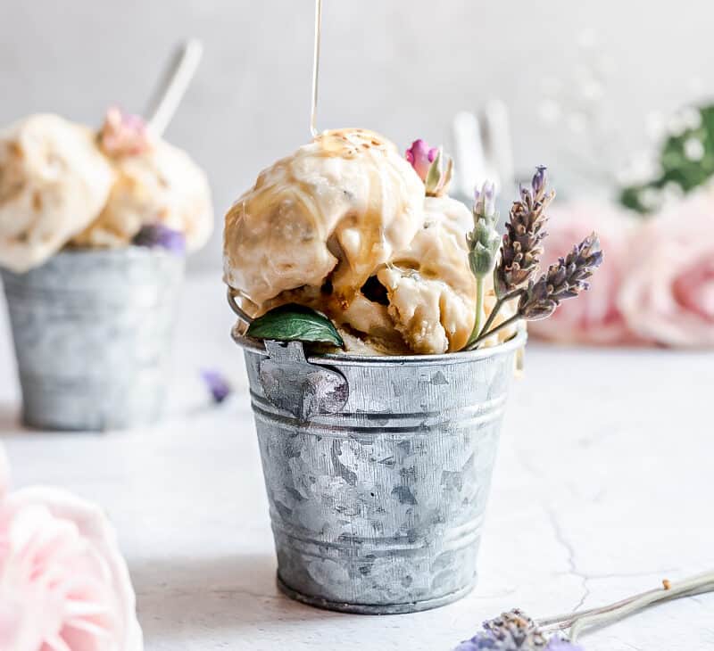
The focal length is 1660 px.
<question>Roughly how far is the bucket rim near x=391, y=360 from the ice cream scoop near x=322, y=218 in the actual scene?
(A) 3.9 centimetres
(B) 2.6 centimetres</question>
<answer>(A)</answer>
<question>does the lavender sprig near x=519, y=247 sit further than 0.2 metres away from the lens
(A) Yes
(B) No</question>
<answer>(A)</answer>
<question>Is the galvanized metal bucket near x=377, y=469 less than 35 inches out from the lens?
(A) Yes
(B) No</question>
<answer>(A)</answer>
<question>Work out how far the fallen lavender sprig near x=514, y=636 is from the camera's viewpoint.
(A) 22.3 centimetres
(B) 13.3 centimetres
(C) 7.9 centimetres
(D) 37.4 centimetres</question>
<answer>(D)</answer>
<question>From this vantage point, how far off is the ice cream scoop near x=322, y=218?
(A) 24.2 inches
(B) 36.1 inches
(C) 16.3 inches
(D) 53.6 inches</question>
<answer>(C)</answer>
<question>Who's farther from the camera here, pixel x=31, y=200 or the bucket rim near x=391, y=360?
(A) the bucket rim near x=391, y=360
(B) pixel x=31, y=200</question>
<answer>(B)</answer>
